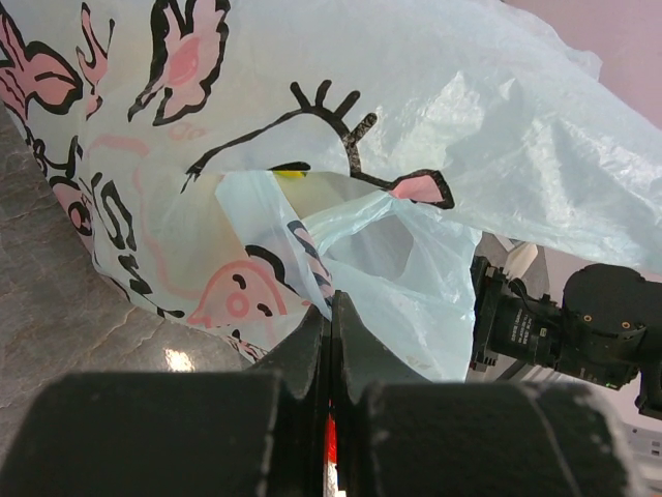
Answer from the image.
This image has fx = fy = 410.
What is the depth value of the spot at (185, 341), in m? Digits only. 0.324
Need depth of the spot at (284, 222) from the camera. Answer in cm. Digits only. 12.9
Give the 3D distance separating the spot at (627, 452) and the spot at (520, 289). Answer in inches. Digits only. 15.0
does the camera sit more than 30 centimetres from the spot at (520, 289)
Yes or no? Yes
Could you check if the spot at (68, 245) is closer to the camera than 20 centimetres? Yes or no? No
